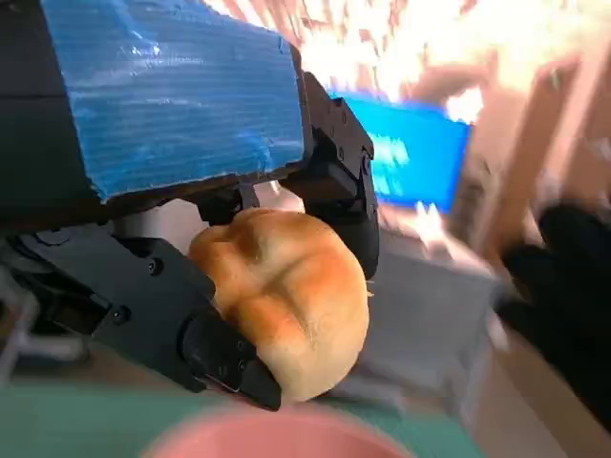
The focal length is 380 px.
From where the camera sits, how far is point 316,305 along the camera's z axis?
11.9cm

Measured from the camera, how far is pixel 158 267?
8.3 centimetres

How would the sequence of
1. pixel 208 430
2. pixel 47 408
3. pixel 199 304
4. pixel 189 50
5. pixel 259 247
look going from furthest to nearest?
pixel 47 408 → pixel 208 430 → pixel 259 247 → pixel 199 304 → pixel 189 50

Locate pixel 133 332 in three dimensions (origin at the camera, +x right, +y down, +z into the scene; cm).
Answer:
(-3.6, 2.1, 7.8)

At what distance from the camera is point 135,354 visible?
7.8 cm

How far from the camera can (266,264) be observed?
0.408 feet

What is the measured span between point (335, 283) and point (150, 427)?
0.328m

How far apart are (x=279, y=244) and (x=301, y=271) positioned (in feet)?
0.039

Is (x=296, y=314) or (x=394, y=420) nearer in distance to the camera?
(x=296, y=314)

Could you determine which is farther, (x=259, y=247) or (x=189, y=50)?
(x=259, y=247)

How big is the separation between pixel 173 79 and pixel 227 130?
0.013 m

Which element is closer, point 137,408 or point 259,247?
point 259,247

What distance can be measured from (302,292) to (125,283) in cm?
5.7

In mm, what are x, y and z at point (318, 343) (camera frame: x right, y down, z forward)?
(5, 36, 119)

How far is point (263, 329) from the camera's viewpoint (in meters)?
0.110

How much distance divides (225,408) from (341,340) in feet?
1.101

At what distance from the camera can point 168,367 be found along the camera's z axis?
8.5 cm

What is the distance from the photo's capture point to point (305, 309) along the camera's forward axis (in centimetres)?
11.8

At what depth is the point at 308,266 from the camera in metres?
0.124

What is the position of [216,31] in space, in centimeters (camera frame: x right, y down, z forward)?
(-1.5, -3.5, 6.5)

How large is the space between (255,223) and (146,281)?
5.5 cm

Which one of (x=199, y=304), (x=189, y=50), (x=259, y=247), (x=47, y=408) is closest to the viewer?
(x=189, y=50)

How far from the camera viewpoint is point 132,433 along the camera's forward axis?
343 millimetres
